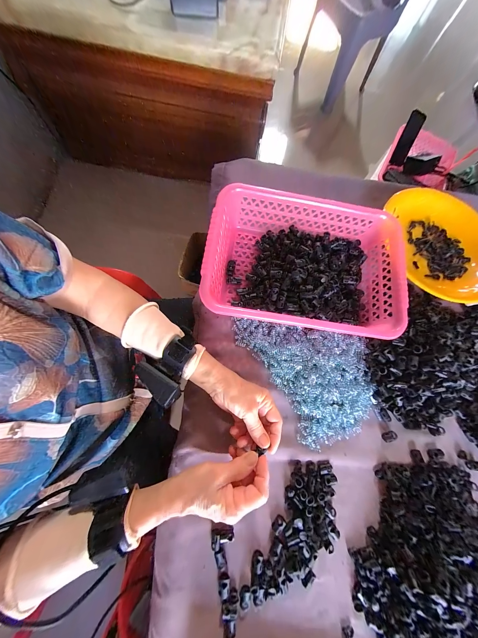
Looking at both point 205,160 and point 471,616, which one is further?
point 205,160

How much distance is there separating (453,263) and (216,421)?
0.542 meters

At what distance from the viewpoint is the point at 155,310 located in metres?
0.300

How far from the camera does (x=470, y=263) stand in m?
0.411

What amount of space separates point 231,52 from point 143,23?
0.220m

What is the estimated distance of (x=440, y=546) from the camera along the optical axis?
0.898 feet

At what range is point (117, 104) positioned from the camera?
0.697 metres

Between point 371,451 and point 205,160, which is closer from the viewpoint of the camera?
point 371,451

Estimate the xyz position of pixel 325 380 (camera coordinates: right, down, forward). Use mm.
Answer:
(135, 96, 324)

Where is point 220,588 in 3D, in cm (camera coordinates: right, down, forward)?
(-2.4, 35.2, 27.1)

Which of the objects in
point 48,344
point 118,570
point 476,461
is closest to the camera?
point 48,344

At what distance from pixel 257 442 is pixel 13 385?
26.2 cm

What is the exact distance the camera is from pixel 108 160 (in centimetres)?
91.4

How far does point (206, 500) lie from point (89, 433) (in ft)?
0.557

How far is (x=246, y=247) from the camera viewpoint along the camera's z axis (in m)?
0.391

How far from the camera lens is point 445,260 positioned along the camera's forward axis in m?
0.413

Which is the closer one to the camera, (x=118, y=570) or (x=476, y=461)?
(x=476, y=461)

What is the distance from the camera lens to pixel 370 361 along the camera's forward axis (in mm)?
336

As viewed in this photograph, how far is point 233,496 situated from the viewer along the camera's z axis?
23.8 centimetres

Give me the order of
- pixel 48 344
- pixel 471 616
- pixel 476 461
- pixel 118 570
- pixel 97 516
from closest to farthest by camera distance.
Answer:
1. pixel 48 344
2. pixel 97 516
3. pixel 471 616
4. pixel 476 461
5. pixel 118 570

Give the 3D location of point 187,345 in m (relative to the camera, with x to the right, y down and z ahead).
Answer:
(-0.070, 0.037, 0.285)

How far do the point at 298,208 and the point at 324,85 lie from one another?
5.232ft

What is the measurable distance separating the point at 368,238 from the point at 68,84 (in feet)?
3.388
